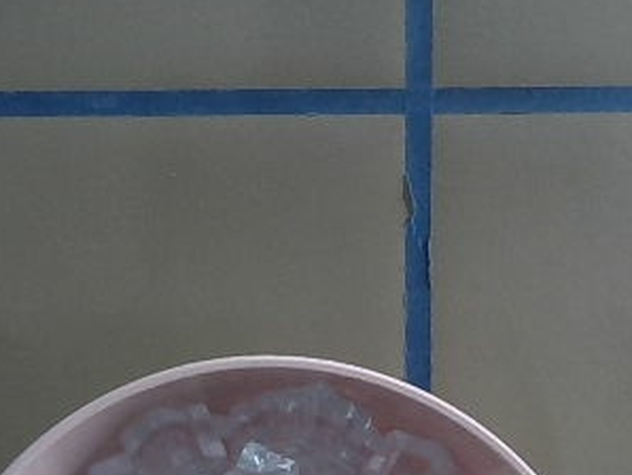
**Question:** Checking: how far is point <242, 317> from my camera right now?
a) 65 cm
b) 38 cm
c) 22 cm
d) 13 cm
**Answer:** b

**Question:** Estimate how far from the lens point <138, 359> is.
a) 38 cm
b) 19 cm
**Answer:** a

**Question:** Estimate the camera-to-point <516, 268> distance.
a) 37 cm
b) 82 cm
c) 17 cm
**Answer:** a

